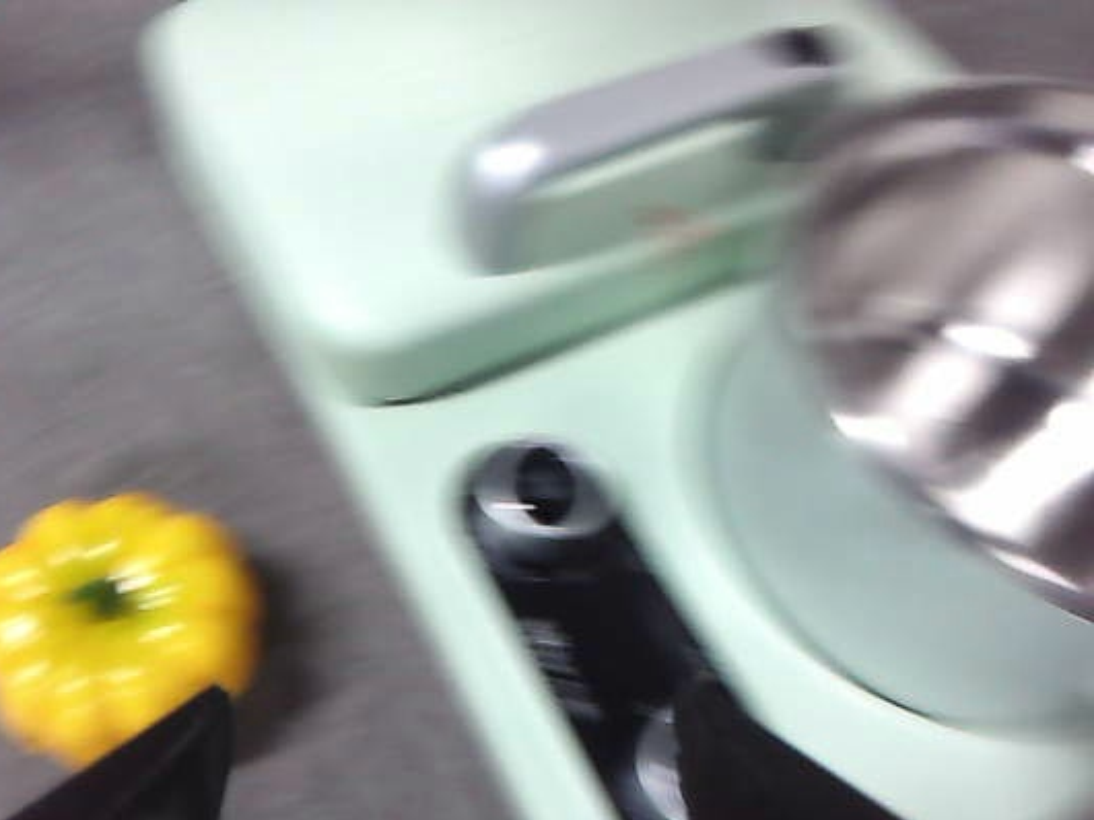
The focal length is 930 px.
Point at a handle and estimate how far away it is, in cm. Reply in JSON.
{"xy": [779, 77], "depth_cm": 26.9}
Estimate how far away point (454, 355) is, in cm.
28.2
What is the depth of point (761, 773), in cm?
9.3
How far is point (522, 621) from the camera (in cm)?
26.4
